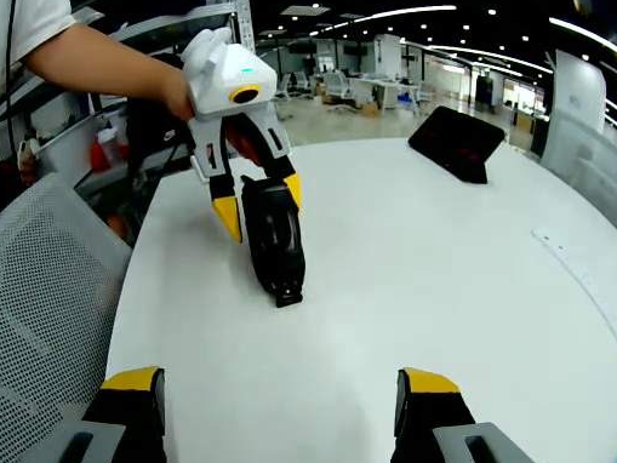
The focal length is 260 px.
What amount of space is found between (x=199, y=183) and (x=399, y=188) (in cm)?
37.1

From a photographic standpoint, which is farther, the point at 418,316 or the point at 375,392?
the point at 418,316

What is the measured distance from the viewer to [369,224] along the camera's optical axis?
12.88 inches

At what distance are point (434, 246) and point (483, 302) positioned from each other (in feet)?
0.307

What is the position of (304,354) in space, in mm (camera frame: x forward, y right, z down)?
(186, -1, 97)

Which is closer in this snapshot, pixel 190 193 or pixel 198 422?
pixel 198 422

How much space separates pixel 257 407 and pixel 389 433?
0.095 metres

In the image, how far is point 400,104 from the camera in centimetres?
415.2

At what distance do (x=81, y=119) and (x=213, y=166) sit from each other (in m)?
1.215

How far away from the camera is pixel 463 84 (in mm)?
4145

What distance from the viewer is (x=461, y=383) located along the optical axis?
147 mm

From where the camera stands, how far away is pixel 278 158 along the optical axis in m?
0.268

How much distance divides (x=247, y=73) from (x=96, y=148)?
120.5 centimetres

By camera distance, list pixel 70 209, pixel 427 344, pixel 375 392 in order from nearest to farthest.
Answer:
pixel 375 392 → pixel 427 344 → pixel 70 209

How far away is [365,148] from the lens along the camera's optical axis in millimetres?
573

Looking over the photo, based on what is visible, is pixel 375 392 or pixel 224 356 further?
pixel 224 356

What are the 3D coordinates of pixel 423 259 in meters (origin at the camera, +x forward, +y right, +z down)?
(0.266, 0.129, 0.030)

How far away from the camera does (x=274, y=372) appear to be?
17.3 centimetres

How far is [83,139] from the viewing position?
82.4 cm

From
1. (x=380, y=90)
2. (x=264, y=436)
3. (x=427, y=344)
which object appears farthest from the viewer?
(x=380, y=90)

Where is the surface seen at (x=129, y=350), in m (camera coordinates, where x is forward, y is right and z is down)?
(0.178, -0.165, 0.111)

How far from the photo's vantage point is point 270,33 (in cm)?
442.2

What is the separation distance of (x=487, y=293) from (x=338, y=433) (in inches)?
7.86
